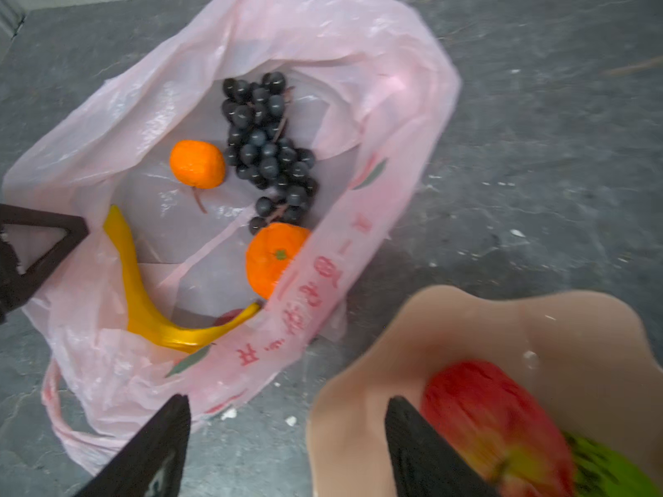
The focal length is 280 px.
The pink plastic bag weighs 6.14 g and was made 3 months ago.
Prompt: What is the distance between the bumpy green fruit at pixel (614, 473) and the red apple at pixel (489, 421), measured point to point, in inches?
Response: That's roughly 2.7in.

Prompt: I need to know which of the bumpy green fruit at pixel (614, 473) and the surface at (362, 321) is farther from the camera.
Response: The surface at (362, 321) is farther.

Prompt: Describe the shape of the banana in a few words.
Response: Long and curved

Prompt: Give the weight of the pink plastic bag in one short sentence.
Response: The pink plastic bag weighs 6.14 g.

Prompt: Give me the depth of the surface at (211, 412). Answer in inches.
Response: It's about 7.1in away.

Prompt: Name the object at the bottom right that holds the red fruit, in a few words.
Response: A pale bowl with a wavy rim

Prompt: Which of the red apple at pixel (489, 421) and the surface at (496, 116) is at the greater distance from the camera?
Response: The surface at (496, 116) is the more distant one.

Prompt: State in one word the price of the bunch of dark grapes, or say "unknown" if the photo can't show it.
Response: Unknown

